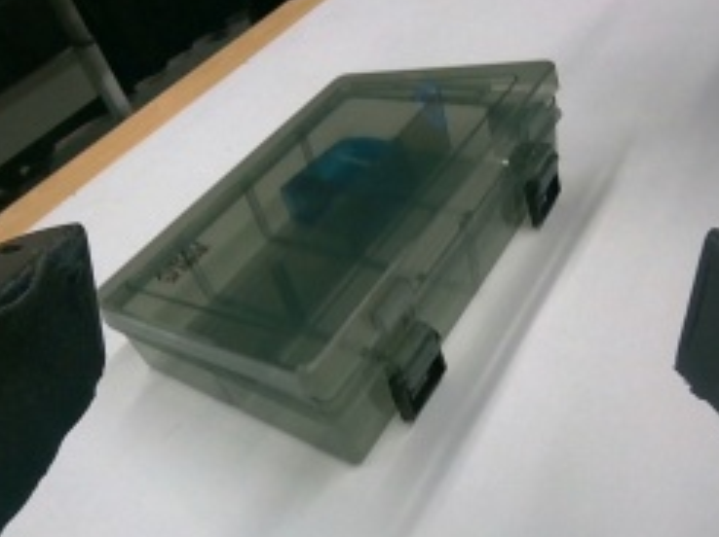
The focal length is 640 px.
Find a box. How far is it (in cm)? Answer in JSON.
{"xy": [346, 252], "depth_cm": 30.4}
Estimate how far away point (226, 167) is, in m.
0.430
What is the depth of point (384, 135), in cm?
35.6
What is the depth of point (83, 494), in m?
0.257
